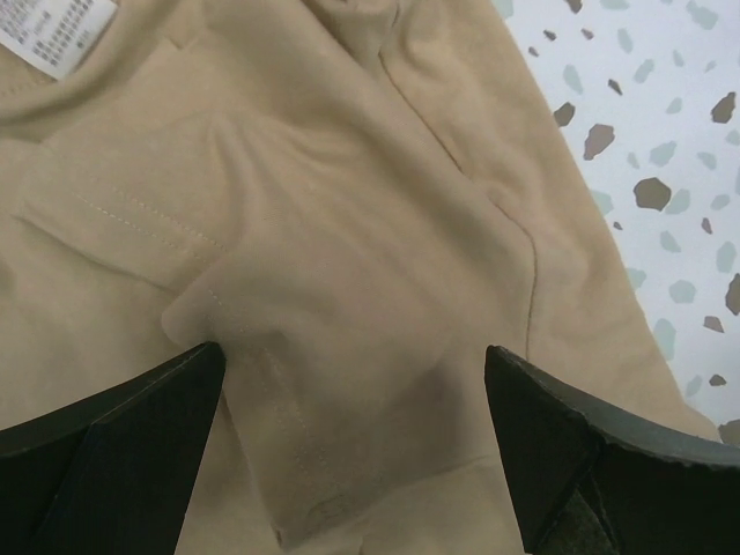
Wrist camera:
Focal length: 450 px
Question: If this image were rotated 180 degrees, on which side of the white care label near x=64, y=28 would the folded sleeve near x=348, y=348 be, left or right? Format: JSON
Answer: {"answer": "left"}

Question: When passing the white care label near x=64, y=28 over to the folded sleeve near x=348, y=348, does the object travel leftward in the photo? Format: JSON
Answer: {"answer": "no"}

